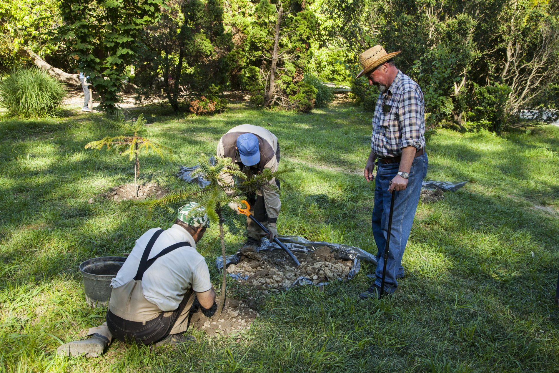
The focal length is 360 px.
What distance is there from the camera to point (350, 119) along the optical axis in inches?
456

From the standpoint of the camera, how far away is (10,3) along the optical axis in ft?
39.1

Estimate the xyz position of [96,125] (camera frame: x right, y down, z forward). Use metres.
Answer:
(-4.31, -1.44, 8.44)

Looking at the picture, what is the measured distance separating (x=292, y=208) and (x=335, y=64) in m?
13.9

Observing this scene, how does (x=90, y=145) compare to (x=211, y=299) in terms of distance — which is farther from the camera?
(x=90, y=145)

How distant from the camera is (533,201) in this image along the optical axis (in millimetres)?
5254

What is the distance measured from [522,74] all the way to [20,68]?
40.9 feet

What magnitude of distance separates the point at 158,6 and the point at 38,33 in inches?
275

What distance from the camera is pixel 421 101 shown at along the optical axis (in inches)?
104

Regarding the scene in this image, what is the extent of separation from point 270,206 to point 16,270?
2.34 metres

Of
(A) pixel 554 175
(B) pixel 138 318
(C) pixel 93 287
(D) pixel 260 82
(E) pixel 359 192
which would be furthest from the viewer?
(D) pixel 260 82

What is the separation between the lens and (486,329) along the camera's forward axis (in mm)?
2689

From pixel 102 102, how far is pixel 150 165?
12.8 ft

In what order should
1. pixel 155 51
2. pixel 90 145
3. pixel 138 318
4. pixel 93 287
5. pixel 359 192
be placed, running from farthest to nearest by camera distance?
pixel 155 51
pixel 359 192
pixel 90 145
pixel 93 287
pixel 138 318

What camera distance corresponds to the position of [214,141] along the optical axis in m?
7.86

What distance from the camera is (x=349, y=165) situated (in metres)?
6.81

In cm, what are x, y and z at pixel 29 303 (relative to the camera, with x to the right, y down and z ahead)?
(-192, 90, 275)

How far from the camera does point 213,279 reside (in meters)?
3.20

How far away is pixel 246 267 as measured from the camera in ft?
11.2

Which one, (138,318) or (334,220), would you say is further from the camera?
(334,220)

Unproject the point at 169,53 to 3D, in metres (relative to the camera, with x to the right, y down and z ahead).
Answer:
(-3.08, -3.73, 10.07)

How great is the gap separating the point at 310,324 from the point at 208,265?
1.19 m

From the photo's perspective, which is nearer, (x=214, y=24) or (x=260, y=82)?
(x=214, y=24)
